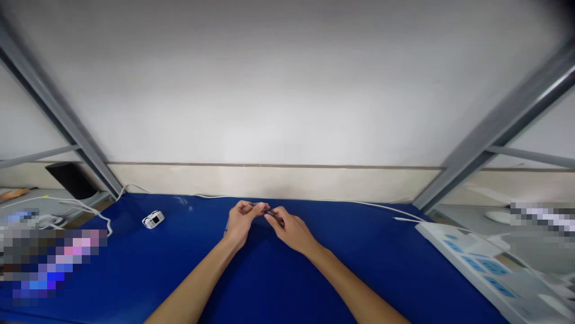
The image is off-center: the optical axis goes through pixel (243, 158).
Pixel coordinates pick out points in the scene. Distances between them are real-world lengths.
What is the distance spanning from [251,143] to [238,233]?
33.0cm

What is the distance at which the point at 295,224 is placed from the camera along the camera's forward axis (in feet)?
1.17

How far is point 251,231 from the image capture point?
17.43 inches

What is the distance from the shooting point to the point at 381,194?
50.2 centimetres

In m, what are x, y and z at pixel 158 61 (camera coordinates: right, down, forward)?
(-0.260, -0.392, 0.439)

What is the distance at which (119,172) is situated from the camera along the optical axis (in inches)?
22.84

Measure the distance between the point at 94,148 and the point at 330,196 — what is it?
881 mm

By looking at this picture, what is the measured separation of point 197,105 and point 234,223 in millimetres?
481

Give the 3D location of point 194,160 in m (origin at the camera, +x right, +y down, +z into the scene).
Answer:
(-0.172, 0.008, 0.505)

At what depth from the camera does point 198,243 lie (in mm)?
594

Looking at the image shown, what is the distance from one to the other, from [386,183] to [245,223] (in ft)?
1.62

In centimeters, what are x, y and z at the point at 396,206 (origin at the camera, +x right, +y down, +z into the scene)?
(54.3, 22.2, 51.2)

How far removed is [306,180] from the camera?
1.616 ft

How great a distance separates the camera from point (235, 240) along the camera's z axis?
1.082 ft

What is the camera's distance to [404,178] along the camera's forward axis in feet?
1.51

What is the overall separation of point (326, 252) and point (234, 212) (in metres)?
0.24

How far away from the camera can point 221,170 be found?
0.51m

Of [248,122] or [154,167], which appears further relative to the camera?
[154,167]

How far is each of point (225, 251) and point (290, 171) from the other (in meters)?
0.33
